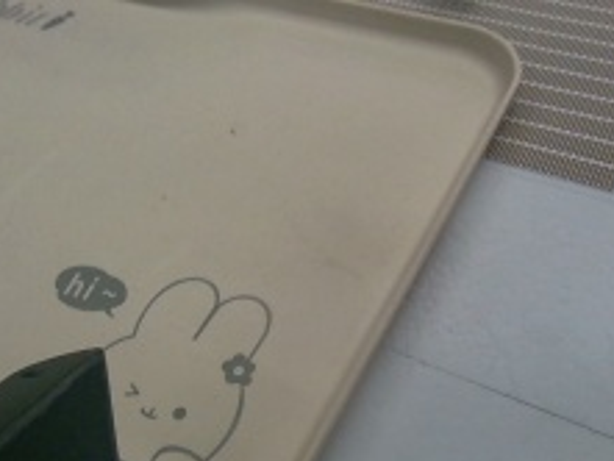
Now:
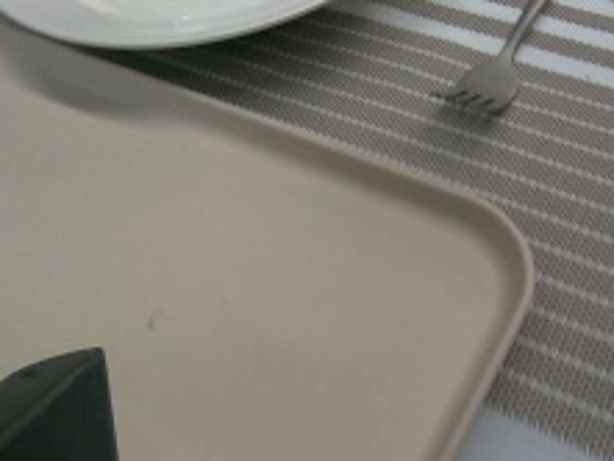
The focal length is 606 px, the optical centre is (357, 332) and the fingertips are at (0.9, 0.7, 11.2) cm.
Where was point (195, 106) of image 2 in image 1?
out of view
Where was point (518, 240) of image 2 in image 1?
[506, 48]
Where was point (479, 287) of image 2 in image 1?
[477, 88]
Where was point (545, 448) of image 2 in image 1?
[536, 180]
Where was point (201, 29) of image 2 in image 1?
out of view
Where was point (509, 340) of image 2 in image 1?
[498, 118]
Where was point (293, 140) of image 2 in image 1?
[328, 6]
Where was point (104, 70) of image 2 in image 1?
out of view
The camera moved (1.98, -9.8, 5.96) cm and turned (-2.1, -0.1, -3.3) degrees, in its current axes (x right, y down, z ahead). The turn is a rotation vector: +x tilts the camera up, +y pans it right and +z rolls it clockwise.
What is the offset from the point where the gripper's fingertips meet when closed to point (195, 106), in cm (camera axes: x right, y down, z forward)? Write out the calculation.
Same point in image 1: out of view, so can't triangulate
Depth by eye ≈ 23.9 cm
Right of the camera = (x − centre x) × depth / focal length = (195 − 357) × 23.9 / 606 = -6.4 cm
Down from the camera = (y − centre y) × depth / focal length = (106 − 332) × 23.9 / 606 = -8.9 cm
From the fingertips = (right, down, depth) − fingertips = (-6.4, -8.9, 23.9) − (0.9, 0.7, 11.2) = (-7.3, -9.6, 12.7) cm
Between the fingers? no
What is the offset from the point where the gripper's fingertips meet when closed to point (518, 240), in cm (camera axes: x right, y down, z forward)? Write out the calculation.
Same point in image 1: (506, 48)
Lens distortion: small
With the camera's turn undone = (506, 48) rotated by (2.1, 0.1, 3.3) degrees = (527, 30)
Disparity in y = 30 − 240 = -210 px
Pixels from centre = 30 − 332 = -302 px
Depth = (focal length × move down − pixels from centre × move ahead) / disparity = (606 × (-9.8) − (-302) × 5.96) / (-210) = (-5938.8 − (-1799.92)) / (-210) = -4138.88 / (-210) = 19.7 cm
Right of the camera = (x − centre x) × depth / focal length = (518 − 357) × 19.7 / 606 = 5.2 cm
Down from the camera = (y − centre y) × depth / focal length = (240 − 332) × 19.7 / 606 = -3.0 cm
From the fingertips = (right, down, depth) − fingertips = (5.2, -3.0, 19.7) − (0.9, 0.7, 11.2) = (4.3, -3.7, 8.5) cm
Between the fingers? no
